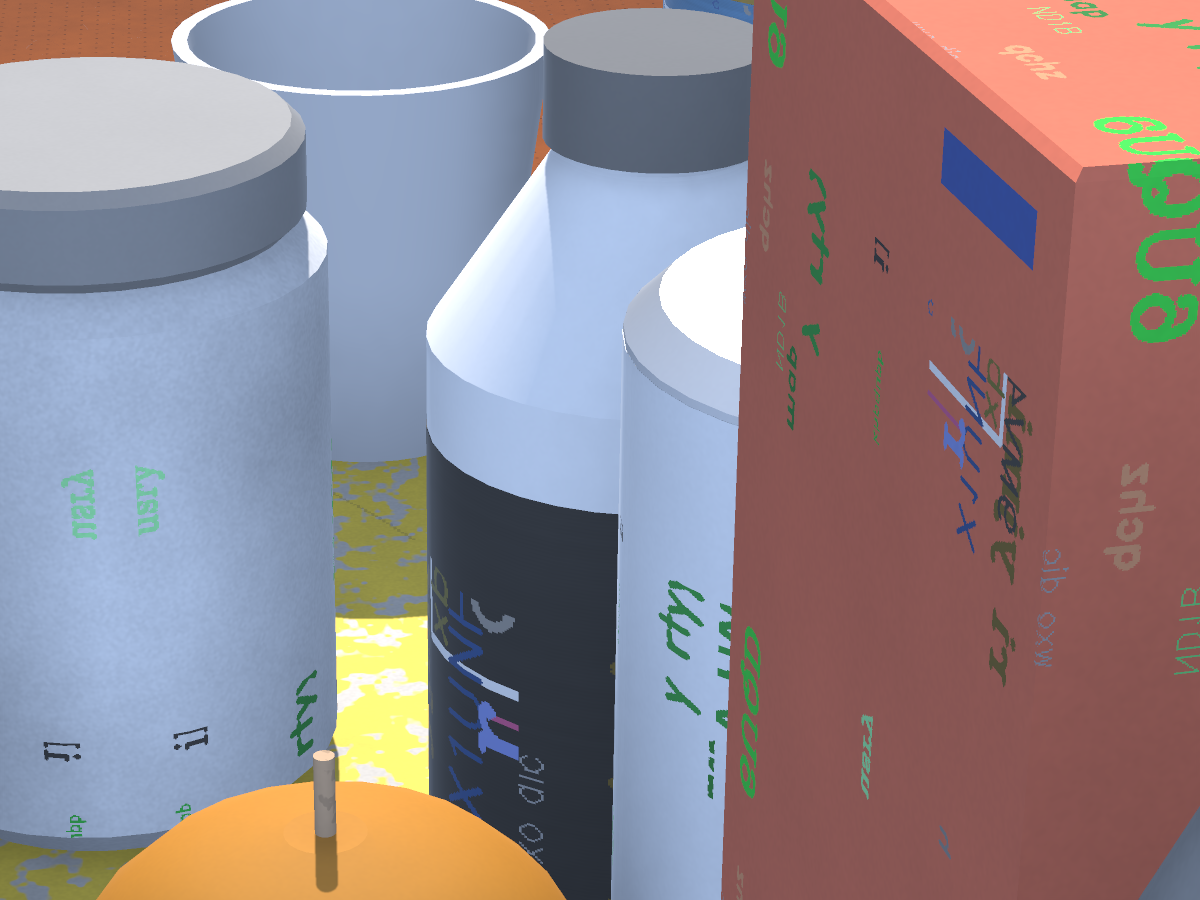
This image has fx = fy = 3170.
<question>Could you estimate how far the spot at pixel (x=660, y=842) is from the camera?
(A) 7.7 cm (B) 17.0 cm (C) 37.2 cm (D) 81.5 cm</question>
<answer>(C)</answer>
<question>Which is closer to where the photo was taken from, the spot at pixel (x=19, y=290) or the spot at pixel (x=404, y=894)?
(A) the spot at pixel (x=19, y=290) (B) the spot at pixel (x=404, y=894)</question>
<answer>(B)</answer>
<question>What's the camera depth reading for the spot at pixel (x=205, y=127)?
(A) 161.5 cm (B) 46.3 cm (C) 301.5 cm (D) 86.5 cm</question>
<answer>(B)</answer>
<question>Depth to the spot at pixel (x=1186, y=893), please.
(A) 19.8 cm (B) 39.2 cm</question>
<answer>(A)</answer>
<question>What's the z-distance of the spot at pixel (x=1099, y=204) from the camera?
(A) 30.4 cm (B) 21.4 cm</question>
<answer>(B)</answer>
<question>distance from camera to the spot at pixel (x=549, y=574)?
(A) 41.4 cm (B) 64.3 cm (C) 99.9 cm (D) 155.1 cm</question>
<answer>(A)</answer>
